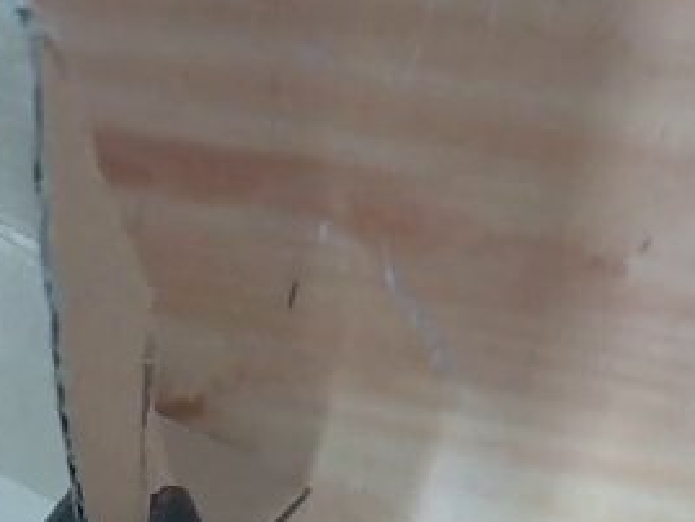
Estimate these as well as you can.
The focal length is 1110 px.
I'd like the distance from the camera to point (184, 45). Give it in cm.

27.2 cm

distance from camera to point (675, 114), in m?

0.246 m

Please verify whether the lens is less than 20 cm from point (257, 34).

no

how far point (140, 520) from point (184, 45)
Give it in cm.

17.5 cm

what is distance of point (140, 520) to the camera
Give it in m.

0.118 m

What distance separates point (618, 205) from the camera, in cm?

25.0 cm

